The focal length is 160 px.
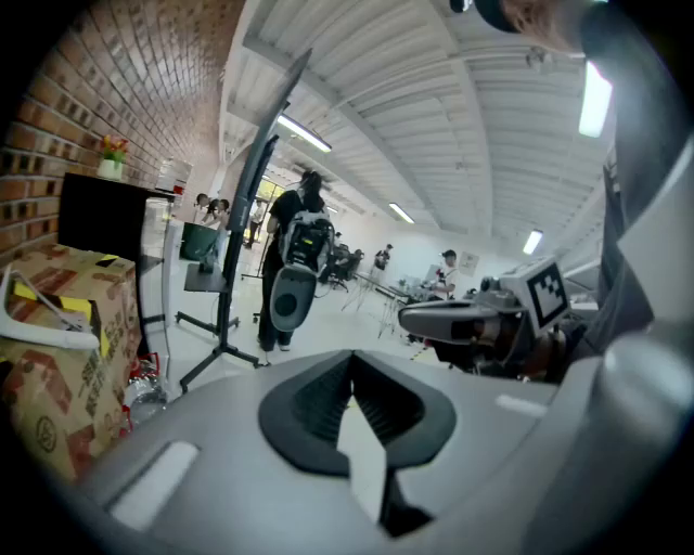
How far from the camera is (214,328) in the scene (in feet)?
4.719

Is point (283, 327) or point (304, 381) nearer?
point (304, 381)

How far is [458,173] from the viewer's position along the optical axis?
2764 mm

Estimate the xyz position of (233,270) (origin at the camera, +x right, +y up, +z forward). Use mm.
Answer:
(-899, 38, 1107)

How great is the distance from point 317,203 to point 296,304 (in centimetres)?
93.2

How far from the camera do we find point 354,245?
545.8 centimetres

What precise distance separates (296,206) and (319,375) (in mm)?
1461

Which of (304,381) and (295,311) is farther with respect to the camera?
(295,311)

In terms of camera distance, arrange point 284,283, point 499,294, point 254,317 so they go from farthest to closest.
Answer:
point 254,317 → point 284,283 → point 499,294

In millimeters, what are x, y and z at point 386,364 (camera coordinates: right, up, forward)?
(20, -49, 82)

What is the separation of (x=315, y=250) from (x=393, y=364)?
1.404 m

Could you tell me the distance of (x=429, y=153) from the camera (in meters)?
2.624

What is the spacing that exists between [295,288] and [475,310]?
1400 mm

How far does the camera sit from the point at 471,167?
241.7 cm

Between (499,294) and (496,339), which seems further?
(499,294)

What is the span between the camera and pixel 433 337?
0.467 feet

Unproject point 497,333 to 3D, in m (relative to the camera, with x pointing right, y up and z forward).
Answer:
(0.138, -0.055, 0.118)

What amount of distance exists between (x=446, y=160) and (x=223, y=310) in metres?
4.204

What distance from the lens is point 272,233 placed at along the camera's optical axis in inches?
54.56

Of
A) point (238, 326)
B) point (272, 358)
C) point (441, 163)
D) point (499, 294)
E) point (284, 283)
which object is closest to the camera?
point (499, 294)

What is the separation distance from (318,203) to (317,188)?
6.05 inches

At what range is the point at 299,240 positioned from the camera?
4.379ft

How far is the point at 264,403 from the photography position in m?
0.048
